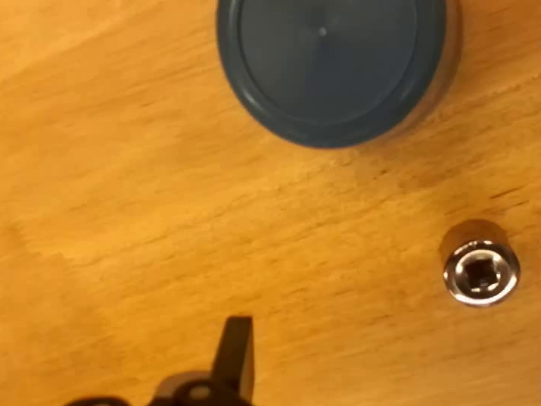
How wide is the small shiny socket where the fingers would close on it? 2.5 centimeters.
